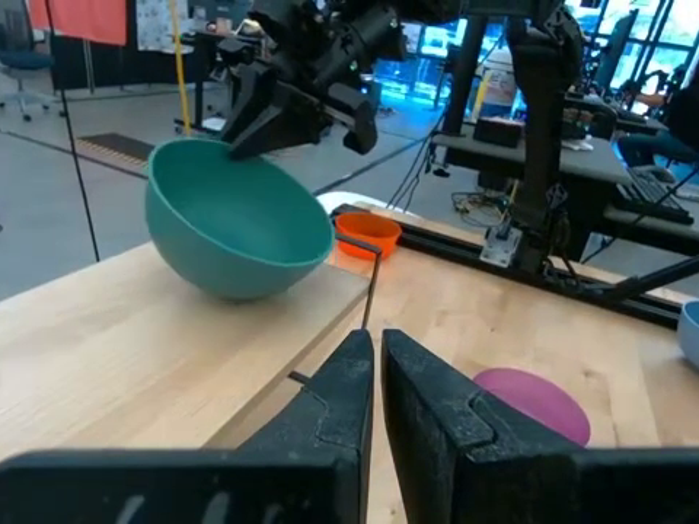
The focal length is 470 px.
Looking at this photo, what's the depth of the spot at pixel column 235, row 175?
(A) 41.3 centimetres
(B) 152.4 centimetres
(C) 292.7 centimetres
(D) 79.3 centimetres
(A)
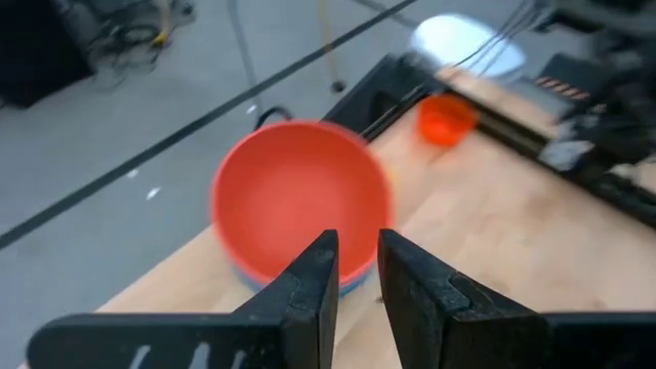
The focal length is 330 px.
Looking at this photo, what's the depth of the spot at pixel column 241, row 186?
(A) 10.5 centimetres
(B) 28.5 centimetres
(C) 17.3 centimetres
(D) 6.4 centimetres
(B)
